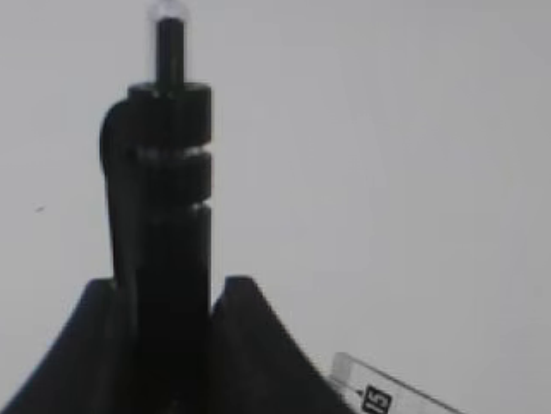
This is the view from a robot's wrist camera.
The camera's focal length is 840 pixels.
**Question:** Estimate depth: the black pen at (165, 210).
**Answer:** 10.9 centimetres

**Question:** In this image, is the spot at pixel (534, 339) over 93 centimetres away from the camera? (yes/no)
**Answer:** no

**Question:** Give me the range from the camera to the spot at pixel (24, 124).
**Answer:** 54.1 centimetres

**Question:** hey which is further back, the spot at pixel (59, 320) or the spot at pixel (124, 198)
**Answer:** the spot at pixel (59, 320)

**Question:** Determine the distance from the black pen at (165, 210) to the spot at pixel (534, 339).
**Answer:** 30.0 centimetres

**Question:** The spot at pixel (162, 332) is how far from the camera?
**Answer:** 11.4 centimetres

**Question:** How far from the camera would you say the spot at pixel (546, 308) is?
**Answer:** 39.6 centimetres

**Question:** Find the real distance, not the image one, between the spot at pixel (124, 198) and the spot at pixel (162, 332).
**Answer:** 1.9 centimetres

